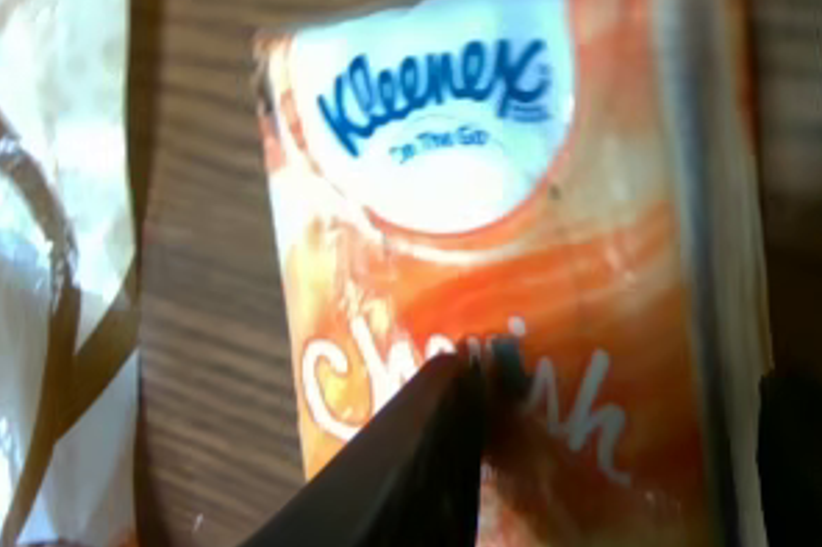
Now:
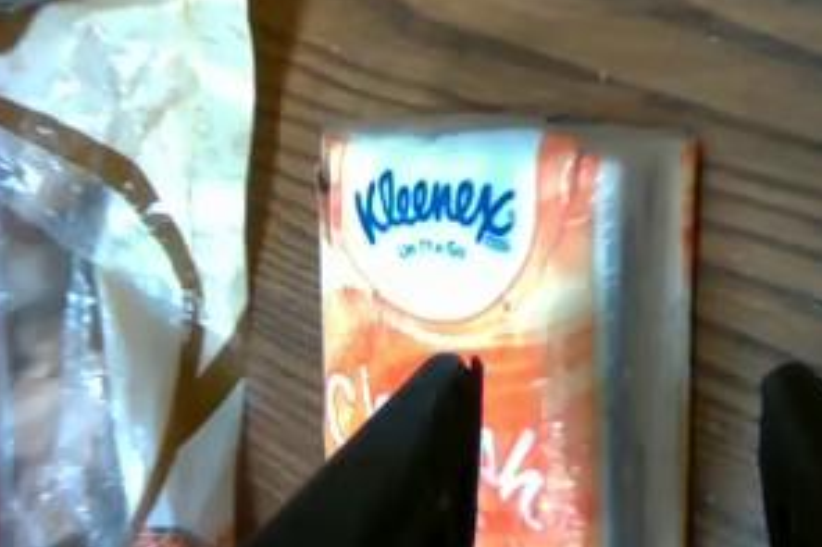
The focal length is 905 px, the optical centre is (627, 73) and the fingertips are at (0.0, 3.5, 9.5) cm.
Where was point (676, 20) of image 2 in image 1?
out of view
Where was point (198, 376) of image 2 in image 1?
[76, 352]
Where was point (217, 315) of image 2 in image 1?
[97, 273]
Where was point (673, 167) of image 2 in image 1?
[718, 9]
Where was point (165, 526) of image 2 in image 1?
[44, 539]
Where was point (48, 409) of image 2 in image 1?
out of view
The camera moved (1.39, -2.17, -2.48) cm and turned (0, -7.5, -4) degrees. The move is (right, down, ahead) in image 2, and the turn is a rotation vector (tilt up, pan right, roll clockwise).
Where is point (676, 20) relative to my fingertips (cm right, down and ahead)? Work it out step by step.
Same point in image 1: out of view, so can't triangulate
Estimated depth ≈ 13.0 cm
Right of the camera = (x - centre x) × depth / focal length = (676 - 627) × 13.0 / 905 = 0.7 cm
Down from the camera = (y - centre y) × depth / focal length = (20 - 73) × 13.0 / 905 = -0.8 cm
Offset = (right, down, depth) - fingertips = (0.7, -0.8, 13.0) - (0.0, 3.5, 9.5) = (0.7, -4.3, 3.5) cm
Would the fingertips close on that exact spot? no
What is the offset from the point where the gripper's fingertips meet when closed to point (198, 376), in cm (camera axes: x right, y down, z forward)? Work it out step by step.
Same point in image 1: (76, 352)
Lens distortion: small
Corrected for the turn = (76, 352) rotated by (0, 7.5, 4) degrees = (211, 301)
Parallax in y = 301 - 376 = -75 px
Pixels from centre = 301 - 73 = 228 px
Depth = (focal length × move down - pixels from centre × move ahead) / parallax = (905 × (-2.17) - 228 × (-2.48)) / (-75) = (-1963.85 - (-565.44)) / (-75) = -1398.41 / (-75) = 18.6 cm
Right of the camera = (x - centre x) × depth / focal length = (198 - 627) × 18.6 / 905 = -8.8 cm
Down from the camera = (y - centre y) × depth / focal length = (376 - 73) × 18.6 / 905 = 6.2 cm
Offset = (right, down, depth) - fingertips = (-8.8, 6.2, 18.6) - (0.0, 3.5, 9.5) = (-8.8, 2.7, 9.1) cm
Would the fingertips close on that exact spot? no
